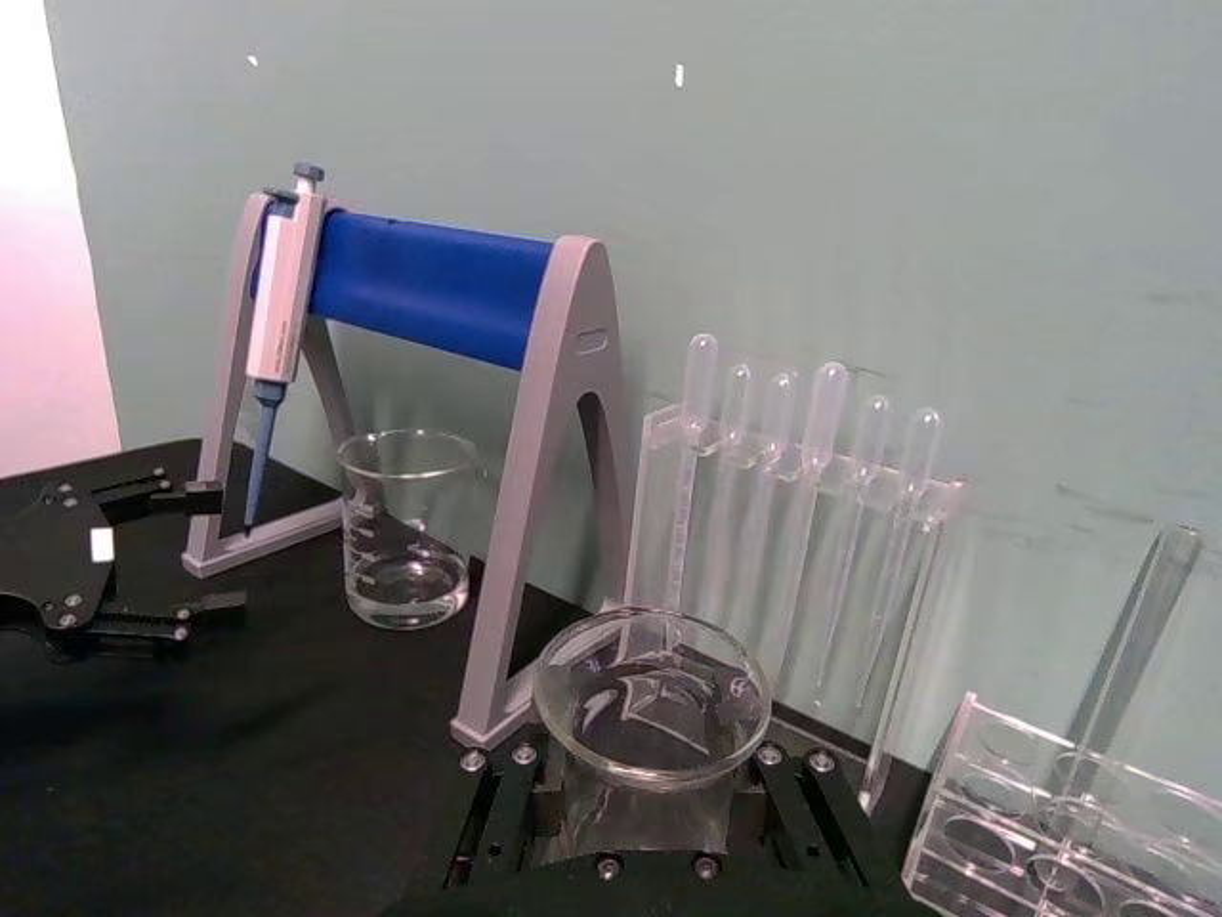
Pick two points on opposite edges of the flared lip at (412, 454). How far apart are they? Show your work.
True size ≈ 9.0 cm
Endpoints: (337, 454), (476, 454)
Size in the image = 476 - 337 = 139 px
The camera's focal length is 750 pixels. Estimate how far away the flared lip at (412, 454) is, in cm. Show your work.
Depth = focal length × true size / size in the image = 750 × 9.0 / 139 = 48.6 cm
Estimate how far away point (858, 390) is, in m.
0.394
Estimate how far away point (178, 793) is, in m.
0.367
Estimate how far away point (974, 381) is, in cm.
35.8
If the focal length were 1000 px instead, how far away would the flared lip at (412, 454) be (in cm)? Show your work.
Depth = focal length × true size / size in the image = 1000 × 9.0 / 139 = 64.7 cm
